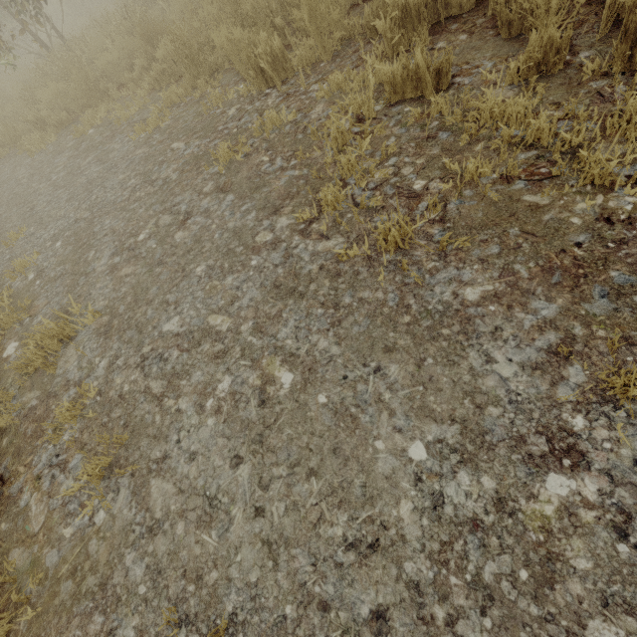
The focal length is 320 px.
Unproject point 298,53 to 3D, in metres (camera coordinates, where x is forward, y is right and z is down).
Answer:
(3.81, -0.24, -3.18)

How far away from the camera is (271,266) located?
2221mm

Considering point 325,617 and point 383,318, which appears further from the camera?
point 383,318

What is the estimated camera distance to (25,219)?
14.9 ft

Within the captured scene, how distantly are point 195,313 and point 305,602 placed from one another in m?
1.72

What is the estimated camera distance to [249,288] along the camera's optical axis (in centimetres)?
218

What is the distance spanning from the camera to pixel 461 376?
141 centimetres

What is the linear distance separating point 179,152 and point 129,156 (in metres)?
1.09

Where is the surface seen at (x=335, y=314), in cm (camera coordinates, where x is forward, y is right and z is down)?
(182, 10, -3)

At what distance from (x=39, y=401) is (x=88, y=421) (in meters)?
0.62

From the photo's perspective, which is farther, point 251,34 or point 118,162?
point 118,162

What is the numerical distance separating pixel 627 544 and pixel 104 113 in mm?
8449

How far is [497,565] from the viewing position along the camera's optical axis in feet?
3.48

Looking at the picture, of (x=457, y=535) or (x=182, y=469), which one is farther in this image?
(x=182, y=469)

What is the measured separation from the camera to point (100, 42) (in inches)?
299

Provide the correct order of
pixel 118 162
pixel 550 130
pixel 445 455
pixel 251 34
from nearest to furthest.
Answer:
pixel 445 455 < pixel 550 130 < pixel 251 34 < pixel 118 162

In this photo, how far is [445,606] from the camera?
105cm

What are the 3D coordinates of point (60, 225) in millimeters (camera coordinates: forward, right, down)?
(3963, -3214, -1158)

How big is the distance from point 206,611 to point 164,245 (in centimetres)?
259

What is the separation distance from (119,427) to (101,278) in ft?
5.43

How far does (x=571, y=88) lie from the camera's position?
212cm

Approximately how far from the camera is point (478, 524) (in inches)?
44.5

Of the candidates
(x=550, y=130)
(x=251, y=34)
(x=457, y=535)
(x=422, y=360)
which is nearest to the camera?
(x=457, y=535)
